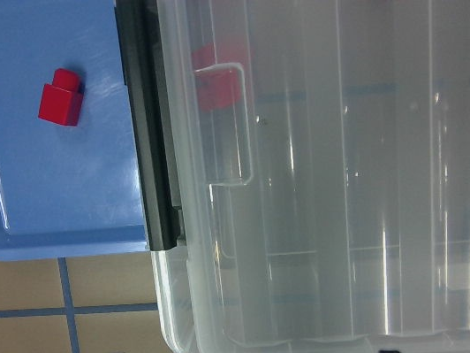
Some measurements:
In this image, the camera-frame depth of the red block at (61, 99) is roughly 17 inches.
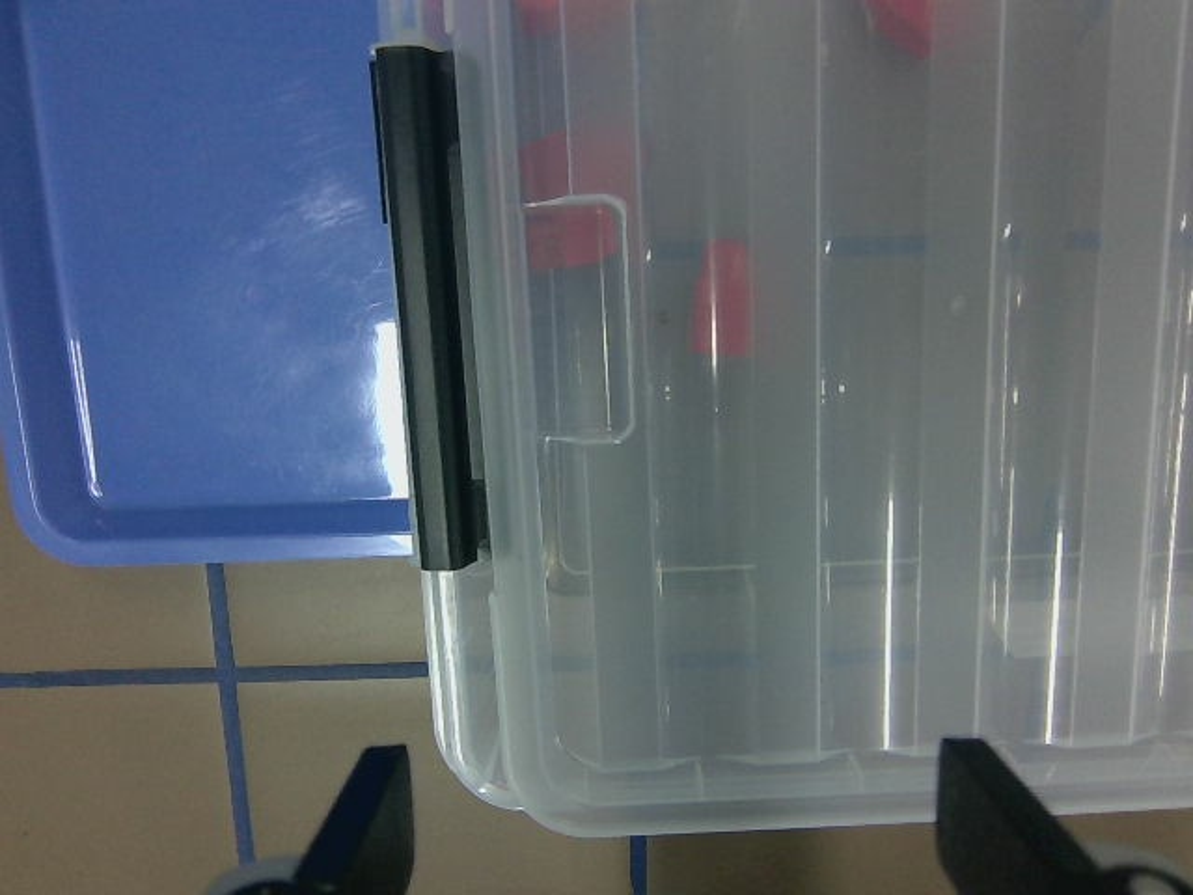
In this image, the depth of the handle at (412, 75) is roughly 11 inches.
